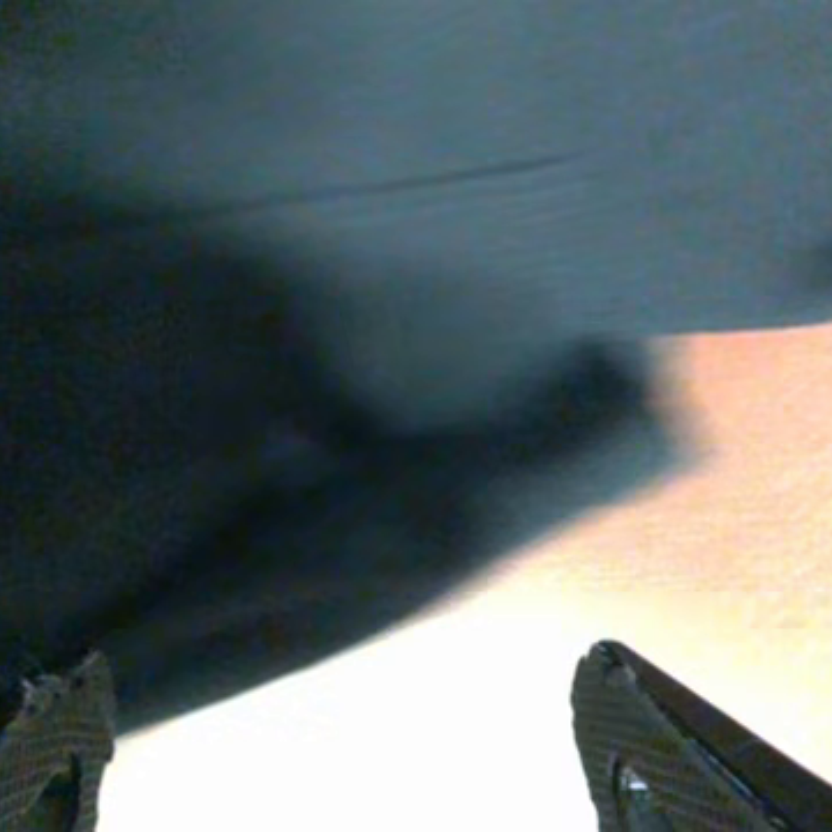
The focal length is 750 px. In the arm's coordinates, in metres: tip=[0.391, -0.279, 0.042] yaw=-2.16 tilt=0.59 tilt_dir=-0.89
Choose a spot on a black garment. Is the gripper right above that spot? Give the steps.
Black garment: pixel (142, 301)
Going straight down, the gripper lands at: (289, 617)
Gap right in the image ≈ -0.031 m
Gap up in the image ≈ 0.060 m
Image right, in the arm's axes = (cos(yaw), sin(yaw)) = (cos(-2.16), sin(-2.16)) = (-0.556, -0.831)
Image up, in the arm's axes = (-sin(yaw), cos(yaw)) = (0.831, -0.556)
Move = gap right × image right + gap up × image up = -0.031 × (-0.556, -0.831) + 0.060 × (0.831, -0.556) = (0.067, -0.008) m
New position = tip + move = (0.391, -0.279) + (0.067, -0.008) = (0.458, -0.287) m
Length of the move = √(0.067² + (-0.008)²) = 0.067 m
Lined up (within 0.02 m)? 0.067 ≥ 0.02, so no
